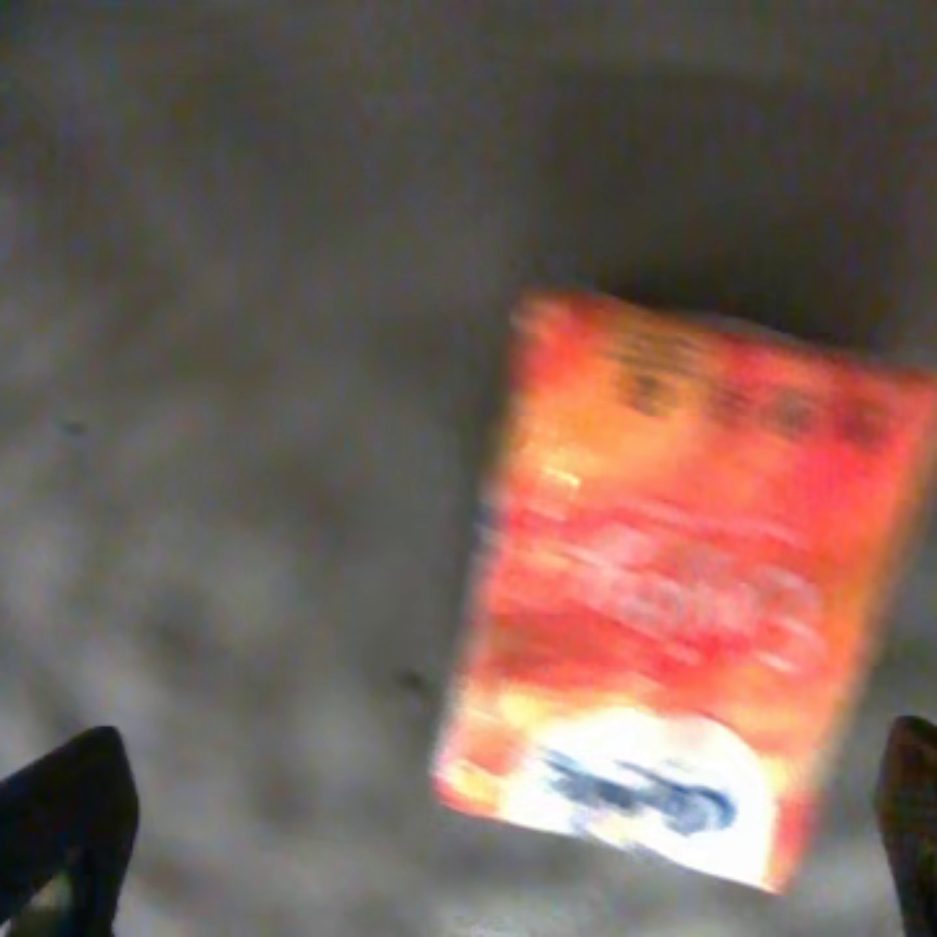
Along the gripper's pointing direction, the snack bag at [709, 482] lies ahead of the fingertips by 2.0 cm.
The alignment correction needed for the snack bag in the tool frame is 2.5 cm right and 2.6 cm up.
